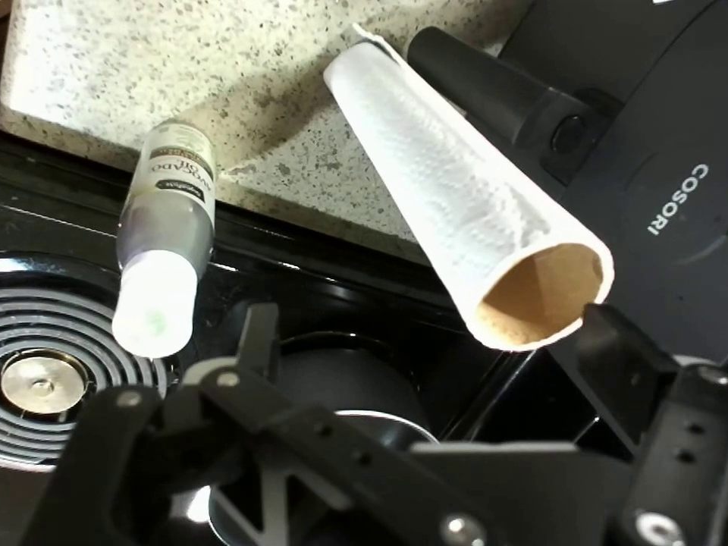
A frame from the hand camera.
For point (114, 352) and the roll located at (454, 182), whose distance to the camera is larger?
The farther one is point (114, 352).

